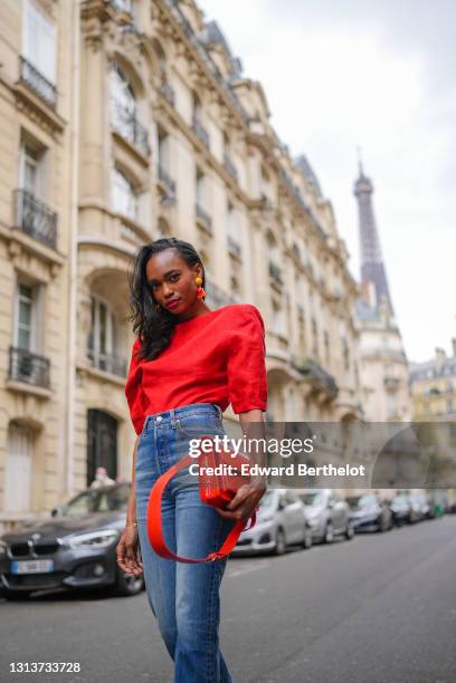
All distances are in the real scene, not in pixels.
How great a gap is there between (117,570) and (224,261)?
2059 cm

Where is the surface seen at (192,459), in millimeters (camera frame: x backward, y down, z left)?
(-2324, 363, 108)

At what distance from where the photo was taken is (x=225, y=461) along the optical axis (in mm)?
2203

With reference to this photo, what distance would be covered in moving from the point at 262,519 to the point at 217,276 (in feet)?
45.5

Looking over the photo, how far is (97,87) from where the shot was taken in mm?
19766

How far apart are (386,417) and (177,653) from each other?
73.7m

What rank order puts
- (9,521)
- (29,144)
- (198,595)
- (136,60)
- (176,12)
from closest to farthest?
(198,595) → (9,521) → (29,144) → (136,60) → (176,12)

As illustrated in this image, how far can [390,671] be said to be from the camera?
4.62m

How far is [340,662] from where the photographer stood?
4891 millimetres

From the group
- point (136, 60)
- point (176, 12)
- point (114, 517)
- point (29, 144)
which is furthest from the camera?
point (176, 12)

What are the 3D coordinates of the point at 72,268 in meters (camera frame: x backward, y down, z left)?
(-17.38, -1.68, 3.58)

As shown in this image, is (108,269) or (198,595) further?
(108,269)

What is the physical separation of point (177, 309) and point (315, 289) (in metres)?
41.6

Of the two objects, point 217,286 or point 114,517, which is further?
point 217,286

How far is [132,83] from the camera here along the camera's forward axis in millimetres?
22078

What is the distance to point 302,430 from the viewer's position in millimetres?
2340

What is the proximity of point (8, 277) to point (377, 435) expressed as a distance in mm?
13740

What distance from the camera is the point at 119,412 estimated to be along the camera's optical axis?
60.8ft

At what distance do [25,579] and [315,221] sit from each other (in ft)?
130

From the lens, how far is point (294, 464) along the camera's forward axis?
7.82 feet

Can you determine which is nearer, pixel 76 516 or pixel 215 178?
pixel 76 516

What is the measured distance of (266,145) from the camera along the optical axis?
113ft

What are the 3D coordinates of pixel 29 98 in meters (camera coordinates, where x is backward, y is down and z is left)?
(-16.69, -5.37, 4.38)
